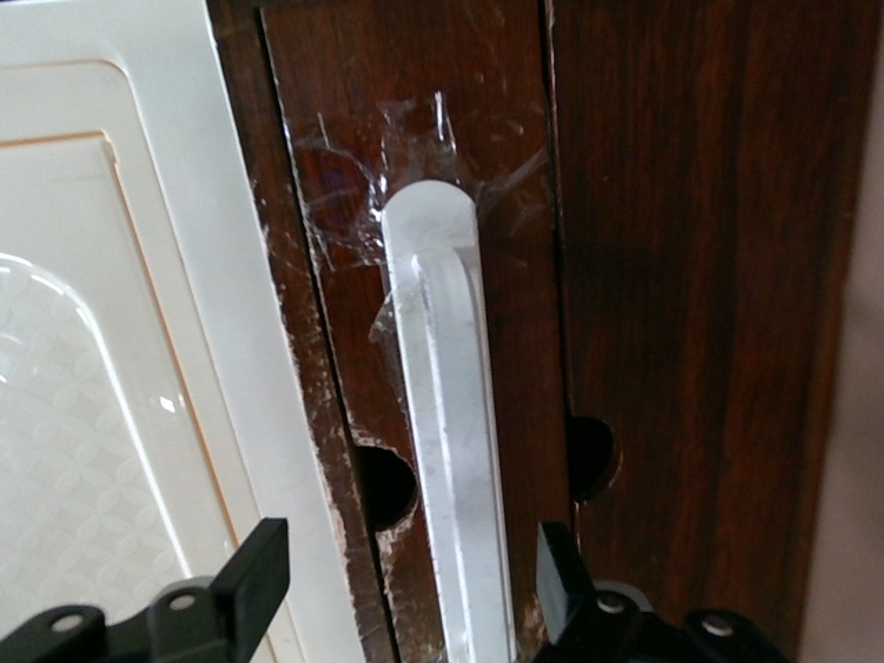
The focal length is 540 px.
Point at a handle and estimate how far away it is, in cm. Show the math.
Pixel: (450, 456)
Edges: (411, 426), (493, 419)
Size in pixels = √((493 − 411)² + (426 − 419)²) = 82 px
Actual size ≈ 3.0 cm
Depth = focal length × actual size ÷ size in pixels = 540 × 3.0 ÷ 82 = 19.8 cm
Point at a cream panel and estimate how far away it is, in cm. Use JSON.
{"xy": [126, 346], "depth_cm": 18.4}
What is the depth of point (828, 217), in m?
0.20
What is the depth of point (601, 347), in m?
0.20
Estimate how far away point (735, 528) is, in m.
0.24
